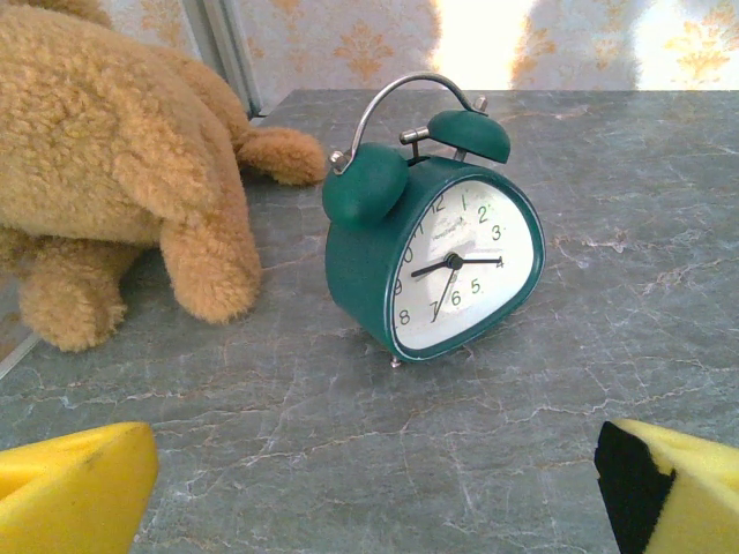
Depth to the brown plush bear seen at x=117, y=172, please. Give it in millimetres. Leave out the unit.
190
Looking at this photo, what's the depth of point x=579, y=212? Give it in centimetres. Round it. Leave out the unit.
27
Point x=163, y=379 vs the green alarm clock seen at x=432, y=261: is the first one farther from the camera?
yep
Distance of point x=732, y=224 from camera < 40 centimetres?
yep
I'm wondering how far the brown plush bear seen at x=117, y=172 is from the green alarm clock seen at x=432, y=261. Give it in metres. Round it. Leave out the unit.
0.14
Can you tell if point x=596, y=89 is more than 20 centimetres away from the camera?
yep
